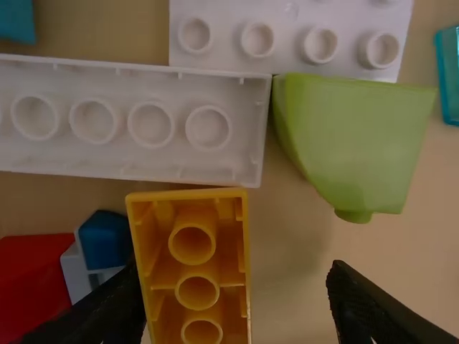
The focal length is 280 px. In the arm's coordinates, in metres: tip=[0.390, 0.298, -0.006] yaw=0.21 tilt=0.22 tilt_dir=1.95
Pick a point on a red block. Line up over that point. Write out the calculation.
Red block: at (34, 295)
Where the gripper would land: (237, 276)
Error right in the picture ~ -0.061 m
Error up in the picture ~ 0.000 m
Picture right, in the arm's axes = (cos(yaw), sin(yaw)) = (cos(0.21), sin(0.21)) = (0.978, 0.208)
Picture up, in the arm's axes = (-sin(yaw), cos(yaw)) = (-0.208, 0.978)
Move = error right * picture right + error up * picture up = -0.061 * (0.978, 0.208) + 0.000 * (-0.208, 0.978) = (-0.060, -0.013) m
Target = tip + move = (0.390, 0.298) + (-0.060, -0.013) = (0.330, 0.285) m
Length of the move = sqrt((-0.060)**2 + (-0.013)**2) = 0.061 m
Already lined up (within 0.02 m)? 0.061 >= 0.02, so no
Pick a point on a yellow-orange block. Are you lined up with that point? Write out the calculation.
Yellow-orange block: at (190, 233)
Where the gripper would land: (237, 276)
Error right in the picture ~ -0.013 m
Error up in the picture ~ 0.019 m
Picture right, in the arm's axes = (cos(yaw), sin(yaw)) = (cos(0.21), sin(0.21)) = (0.978, 0.208)
Picture up, in the arm's axes = (-sin(yaw), cos(yaw)) = (-0.208, 0.978)
Move = error right * picture right + error up * picture up = -0.013 * (0.978, 0.208) + 0.019 * (-0.208, 0.978) = (-0.017, 0.016) m
Target = tip + move = (0.390, 0.298) + (-0.017, 0.016) = (0.373, 0.314) m
Length of the move = sqrt((-0.017)**2 + 0.016**2) = 0.023 m
Lined up (within 0.02 m)? 0.023 >= 0.02, so no
